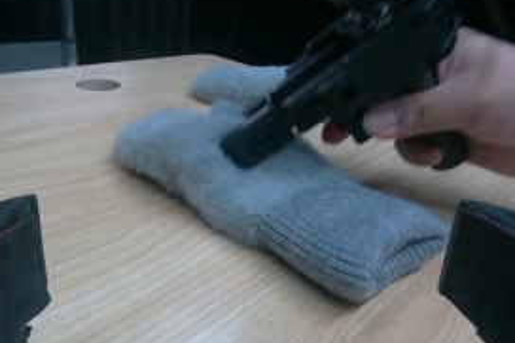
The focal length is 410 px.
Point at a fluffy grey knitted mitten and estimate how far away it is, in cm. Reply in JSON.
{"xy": [288, 207], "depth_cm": 21.0}
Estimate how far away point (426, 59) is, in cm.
20.0
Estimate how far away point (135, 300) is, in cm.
18.1
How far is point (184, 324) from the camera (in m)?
0.17
